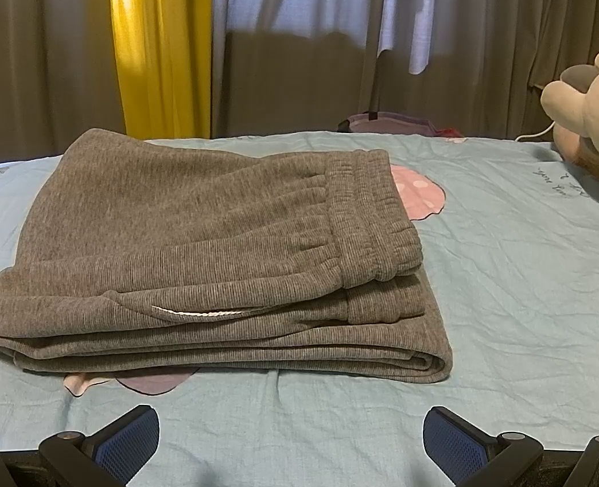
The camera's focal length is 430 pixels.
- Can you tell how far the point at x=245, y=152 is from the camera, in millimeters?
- Roughly 535 mm.
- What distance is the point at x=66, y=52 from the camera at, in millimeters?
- Roughly 1006 mm from the viewpoint.
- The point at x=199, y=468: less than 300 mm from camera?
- Yes.
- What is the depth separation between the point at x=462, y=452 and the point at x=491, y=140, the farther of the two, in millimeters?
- Roughly 530 mm.
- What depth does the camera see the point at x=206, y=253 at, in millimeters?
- 238 mm, roughly.
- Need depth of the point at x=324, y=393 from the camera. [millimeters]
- It's about 235 mm away.
